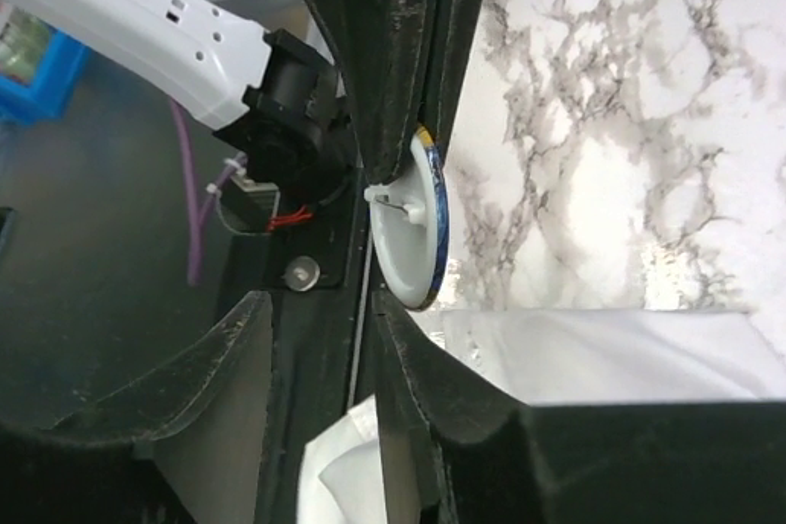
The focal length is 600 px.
Prompt: Approach-axis distance from fingertips to the cloth at <549, 358>, please.
Response: 41 mm.

Prompt: For alignment with the cloth at <549, 358>, what lateral step should the arm take?
Response: 95 mm to the right.

